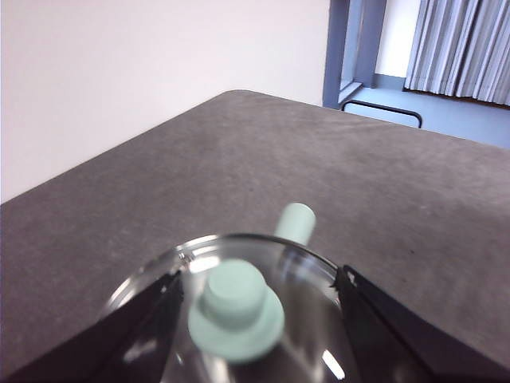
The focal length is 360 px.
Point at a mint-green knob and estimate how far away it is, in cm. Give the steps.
Position in the image: (236, 319)
Endpoints: (203, 293), (280, 337)
Apparent span = sqrt((280 - 203)**2 + (337 - 293)**2) = 89 px
Physical span ~ 4.4 cm
Distance = focal length * physical span / apparent span = 360 * 4.4 / 89 = 17.8 cm
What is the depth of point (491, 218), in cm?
51.8
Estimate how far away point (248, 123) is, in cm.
77.1
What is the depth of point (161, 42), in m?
0.70
